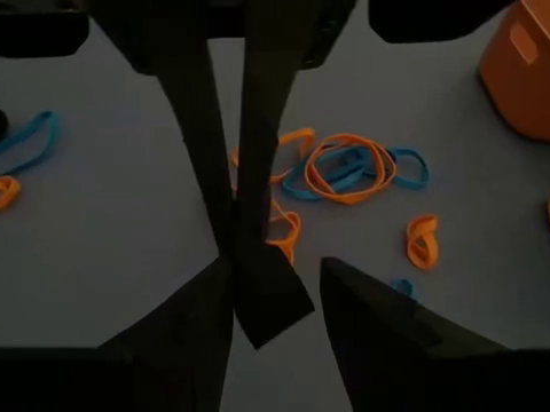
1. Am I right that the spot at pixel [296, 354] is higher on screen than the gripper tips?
no
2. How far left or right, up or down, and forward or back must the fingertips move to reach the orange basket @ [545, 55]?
234 millimeters right, 66 millimeters up, 230 millimeters forward
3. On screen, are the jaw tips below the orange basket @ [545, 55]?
yes
